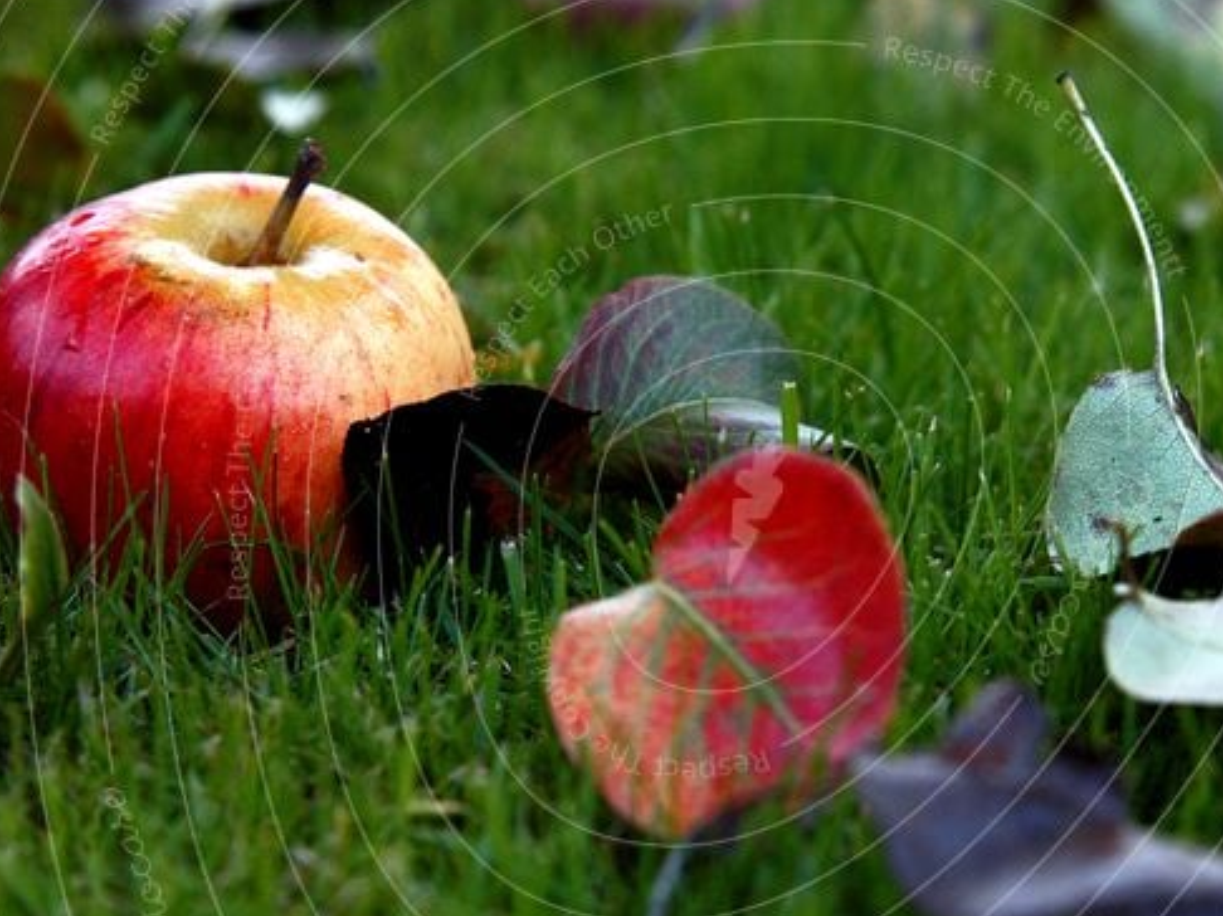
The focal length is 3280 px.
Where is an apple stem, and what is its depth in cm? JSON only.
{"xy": [288, 205], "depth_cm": 45.8}
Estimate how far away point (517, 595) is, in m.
0.447
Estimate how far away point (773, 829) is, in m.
0.404
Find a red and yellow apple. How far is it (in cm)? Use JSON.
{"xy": [205, 373], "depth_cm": 43.7}
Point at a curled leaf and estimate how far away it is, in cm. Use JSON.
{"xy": [1151, 889], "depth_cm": 37.6}
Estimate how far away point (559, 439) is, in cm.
45.3
